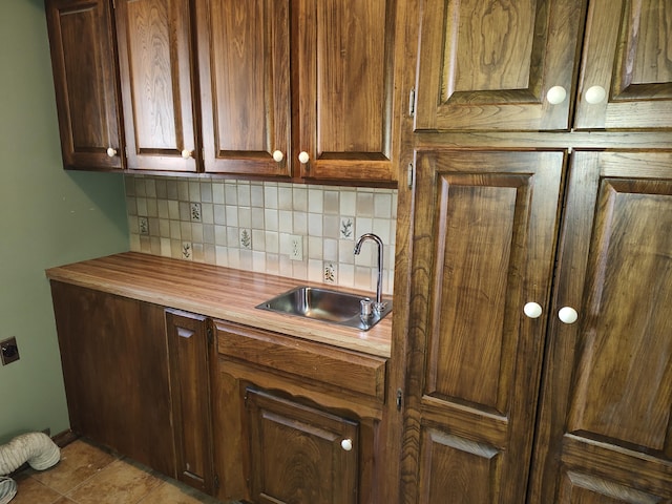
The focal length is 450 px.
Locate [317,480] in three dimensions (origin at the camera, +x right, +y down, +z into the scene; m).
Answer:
(-0.07, 0.81, 1.59)

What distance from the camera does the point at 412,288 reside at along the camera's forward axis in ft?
3.94

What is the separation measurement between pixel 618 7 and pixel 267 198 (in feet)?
4.96

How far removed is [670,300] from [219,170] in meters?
1.47

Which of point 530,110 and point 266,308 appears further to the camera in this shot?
point 266,308

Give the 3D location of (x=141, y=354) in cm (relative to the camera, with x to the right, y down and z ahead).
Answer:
(-84, 44, 193)

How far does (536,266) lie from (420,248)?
0.92 ft

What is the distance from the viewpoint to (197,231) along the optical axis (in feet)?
7.60

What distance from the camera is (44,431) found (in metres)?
2.22

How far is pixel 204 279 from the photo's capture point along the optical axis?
203 centimetres

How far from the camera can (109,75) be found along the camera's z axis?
6.29 ft

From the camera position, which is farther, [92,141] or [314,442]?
[92,141]

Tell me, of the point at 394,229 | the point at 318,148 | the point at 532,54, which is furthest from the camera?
the point at 394,229

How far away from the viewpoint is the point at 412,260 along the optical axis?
1.19 m

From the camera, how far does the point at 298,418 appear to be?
158 cm

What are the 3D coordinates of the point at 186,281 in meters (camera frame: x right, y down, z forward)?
(-0.66, 0.13, 1.99)

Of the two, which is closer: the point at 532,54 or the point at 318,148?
the point at 532,54

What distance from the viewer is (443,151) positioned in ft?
3.60

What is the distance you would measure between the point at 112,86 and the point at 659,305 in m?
2.08

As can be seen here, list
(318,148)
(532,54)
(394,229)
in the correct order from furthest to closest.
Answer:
(394,229)
(318,148)
(532,54)

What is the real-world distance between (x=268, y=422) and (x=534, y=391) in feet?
3.18

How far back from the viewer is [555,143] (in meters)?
0.98

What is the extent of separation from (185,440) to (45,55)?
1.83 m
